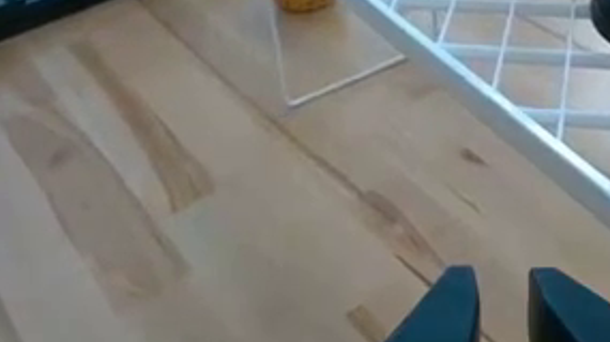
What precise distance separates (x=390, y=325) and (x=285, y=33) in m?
0.29

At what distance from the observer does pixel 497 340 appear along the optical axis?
1.074 feet

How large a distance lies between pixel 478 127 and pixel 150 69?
25.4 centimetres

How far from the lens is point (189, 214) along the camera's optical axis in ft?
1.43

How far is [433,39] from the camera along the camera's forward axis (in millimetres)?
268

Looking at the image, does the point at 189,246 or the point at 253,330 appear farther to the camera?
the point at 189,246

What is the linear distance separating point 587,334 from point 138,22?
57.8 cm

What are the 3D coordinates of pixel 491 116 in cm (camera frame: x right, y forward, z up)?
(6.3, 23.3, 1.9)

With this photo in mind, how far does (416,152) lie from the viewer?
17.15 inches

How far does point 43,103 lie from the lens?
54.6 centimetres

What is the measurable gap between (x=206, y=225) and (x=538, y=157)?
0.820ft

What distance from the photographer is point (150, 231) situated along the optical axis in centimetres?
43.0

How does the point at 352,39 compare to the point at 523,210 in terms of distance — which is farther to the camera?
the point at 352,39

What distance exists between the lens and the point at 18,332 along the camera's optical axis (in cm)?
39.4

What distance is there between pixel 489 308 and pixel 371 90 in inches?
7.87

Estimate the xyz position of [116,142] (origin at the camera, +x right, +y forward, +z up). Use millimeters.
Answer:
(-121, 499, 19)

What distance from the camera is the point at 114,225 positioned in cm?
43.9

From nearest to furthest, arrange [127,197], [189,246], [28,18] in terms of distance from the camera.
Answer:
1. [189,246]
2. [127,197]
3. [28,18]

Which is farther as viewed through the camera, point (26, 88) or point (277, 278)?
point (26, 88)

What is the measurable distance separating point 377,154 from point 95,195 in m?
0.17

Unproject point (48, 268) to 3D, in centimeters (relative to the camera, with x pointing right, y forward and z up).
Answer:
(-13.9, 42.4, -5.5)

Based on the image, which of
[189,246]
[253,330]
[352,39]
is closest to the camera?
[253,330]

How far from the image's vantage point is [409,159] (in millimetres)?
433
